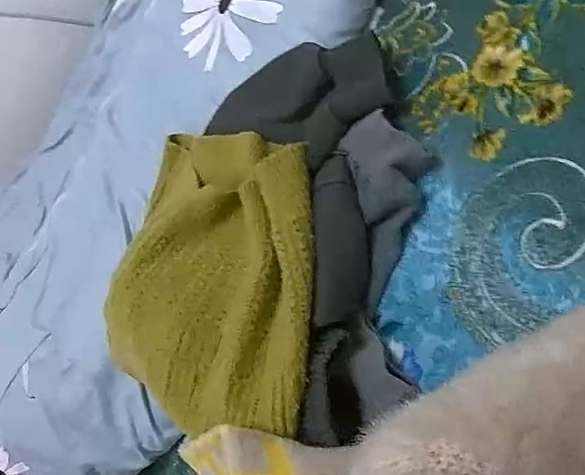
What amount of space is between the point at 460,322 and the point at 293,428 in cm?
16.3

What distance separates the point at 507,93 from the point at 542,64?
1.37 inches

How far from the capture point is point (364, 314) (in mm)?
431

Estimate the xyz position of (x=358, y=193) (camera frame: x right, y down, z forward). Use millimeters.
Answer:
(54, -37, 416)

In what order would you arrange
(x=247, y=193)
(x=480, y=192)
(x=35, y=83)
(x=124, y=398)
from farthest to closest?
(x=35, y=83)
(x=124, y=398)
(x=247, y=193)
(x=480, y=192)

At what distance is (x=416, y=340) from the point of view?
39.7 cm

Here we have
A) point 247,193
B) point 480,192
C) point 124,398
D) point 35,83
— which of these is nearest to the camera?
point 480,192

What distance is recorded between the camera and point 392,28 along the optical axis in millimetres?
431

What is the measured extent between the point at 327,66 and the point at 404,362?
273mm

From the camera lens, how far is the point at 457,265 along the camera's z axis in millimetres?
370

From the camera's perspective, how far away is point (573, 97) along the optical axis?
295 mm

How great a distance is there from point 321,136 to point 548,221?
0.209 metres

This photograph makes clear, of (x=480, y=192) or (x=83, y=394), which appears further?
(x=83, y=394)

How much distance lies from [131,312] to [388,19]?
0.381 m

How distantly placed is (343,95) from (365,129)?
0.127 ft

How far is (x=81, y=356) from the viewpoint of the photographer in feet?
2.384

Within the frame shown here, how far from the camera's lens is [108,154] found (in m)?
0.813

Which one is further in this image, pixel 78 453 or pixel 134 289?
pixel 78 453

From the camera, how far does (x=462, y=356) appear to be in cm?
36.0

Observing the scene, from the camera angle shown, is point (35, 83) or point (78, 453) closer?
point (78, 453)

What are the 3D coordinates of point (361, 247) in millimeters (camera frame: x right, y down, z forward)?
(57, 8, 413)

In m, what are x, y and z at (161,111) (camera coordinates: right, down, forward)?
(-0.188, -0.184, 0.684)

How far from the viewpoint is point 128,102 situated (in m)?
0.790
